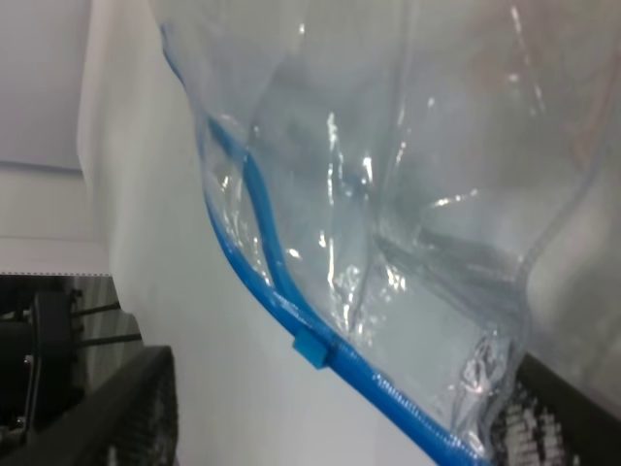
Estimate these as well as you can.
Say the depth of point (365,432).
0.187 metres
Could you estimate how far point (511,235) is from the camera?
0.140 metres
Tell me the distance from the viewpoint to point (189,382).
0.106 metres
Which is farther out, point (47,323) or point (493,215)?
point (47,323)
Between point (225,390) and point (533,116), which is at greater depth?
point (225,390)
Now find how far point (511,235) is from point (365,432).
0.084 metres
From point (225,390), how far is point (47,323)?
0.377 metres
